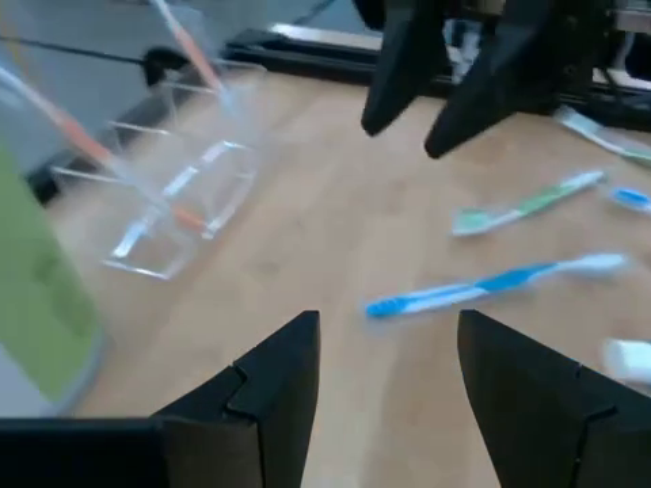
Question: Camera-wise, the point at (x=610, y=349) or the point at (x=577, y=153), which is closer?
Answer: The point at (x=610, y=349) is closest.

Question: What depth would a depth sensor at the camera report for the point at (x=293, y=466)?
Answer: The point at (x=293, y=466) sits about 80 millimetres away.

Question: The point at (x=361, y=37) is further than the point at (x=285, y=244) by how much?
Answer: The point at (x=361, y=37) is farther by 307 millimetres.

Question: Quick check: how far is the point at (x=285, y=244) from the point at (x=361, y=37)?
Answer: Roughly 436 millimetres in a straight line.

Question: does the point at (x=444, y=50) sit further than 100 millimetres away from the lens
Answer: yep

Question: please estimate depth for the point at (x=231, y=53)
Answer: Around 563 millimetres.

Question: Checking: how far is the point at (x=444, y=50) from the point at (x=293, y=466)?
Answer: Just about 213 millimetres.

